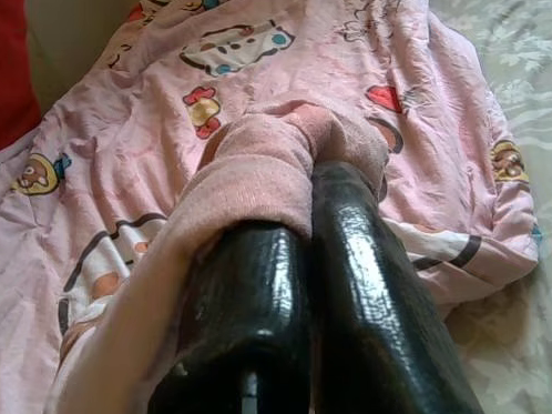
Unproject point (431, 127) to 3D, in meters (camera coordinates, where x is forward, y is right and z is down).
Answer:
(0.577, 0.206, -0.106)

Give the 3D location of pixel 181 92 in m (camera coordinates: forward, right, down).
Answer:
(0.733, -0.159, -0.191)

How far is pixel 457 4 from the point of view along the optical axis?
86.1 centimetres

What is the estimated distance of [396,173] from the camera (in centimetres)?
54.2

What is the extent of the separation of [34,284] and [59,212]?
11.3 cm

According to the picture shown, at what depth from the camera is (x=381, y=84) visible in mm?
670

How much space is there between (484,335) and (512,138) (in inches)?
10.74

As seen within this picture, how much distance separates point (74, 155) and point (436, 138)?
0.505 m

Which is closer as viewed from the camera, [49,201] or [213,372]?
[213,372]

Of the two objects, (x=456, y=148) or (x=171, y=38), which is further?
(x=171, y=38)

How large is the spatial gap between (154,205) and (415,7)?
0.571m

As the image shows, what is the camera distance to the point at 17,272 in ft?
1.654

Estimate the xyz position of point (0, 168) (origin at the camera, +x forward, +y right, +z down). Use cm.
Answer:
(62.9, -39.0, -5.5)

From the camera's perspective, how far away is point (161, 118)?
0.689 metres

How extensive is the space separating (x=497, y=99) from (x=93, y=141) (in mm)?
603

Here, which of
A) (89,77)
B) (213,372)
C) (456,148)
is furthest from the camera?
(89,77)

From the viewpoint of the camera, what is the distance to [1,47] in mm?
601

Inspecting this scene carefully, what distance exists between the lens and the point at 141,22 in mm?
973

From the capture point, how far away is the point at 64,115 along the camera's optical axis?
713 millimetres

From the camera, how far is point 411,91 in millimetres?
636

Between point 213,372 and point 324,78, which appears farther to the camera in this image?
point 324,78

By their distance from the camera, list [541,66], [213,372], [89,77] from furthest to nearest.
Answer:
[89,77], [541,66], [213,372]

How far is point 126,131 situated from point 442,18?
2.056ft
